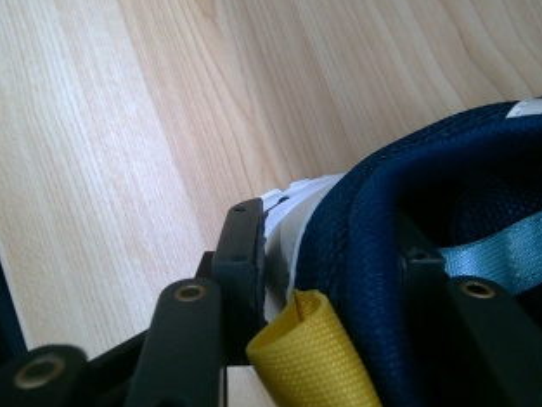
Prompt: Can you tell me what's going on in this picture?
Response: A black gripper is positioned around the edge of a navy shoe with a white sole and a yellow fabric loop, on a light wood-grain surface.

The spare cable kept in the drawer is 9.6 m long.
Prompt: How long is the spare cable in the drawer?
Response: The spare cable is 9.6 m long.

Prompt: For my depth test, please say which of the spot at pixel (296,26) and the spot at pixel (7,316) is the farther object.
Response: the spot at pixel (7,316)

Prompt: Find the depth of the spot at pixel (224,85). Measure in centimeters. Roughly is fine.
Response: 17 centimeters

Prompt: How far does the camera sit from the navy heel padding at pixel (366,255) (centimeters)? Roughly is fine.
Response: 7 centimeters

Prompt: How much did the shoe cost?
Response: The photo doesn't show what the shoe cost, so I can't tell.

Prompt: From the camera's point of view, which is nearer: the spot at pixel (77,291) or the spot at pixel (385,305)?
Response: the spot at pixel (385,305)

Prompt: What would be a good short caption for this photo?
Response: A black gripper closes in on a navy shoe.

